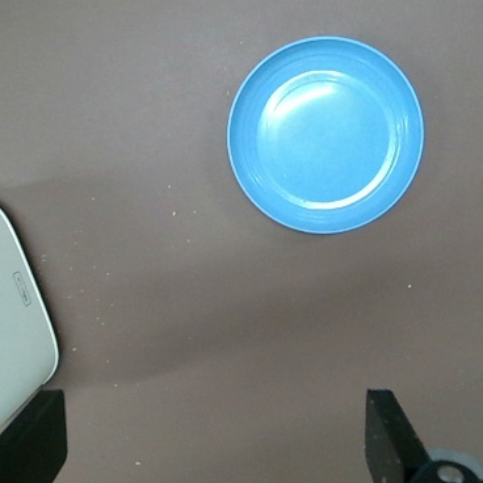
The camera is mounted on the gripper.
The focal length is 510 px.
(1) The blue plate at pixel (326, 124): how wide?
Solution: 199 mm wide.
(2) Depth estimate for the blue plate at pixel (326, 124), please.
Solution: Looks like 532 mm.
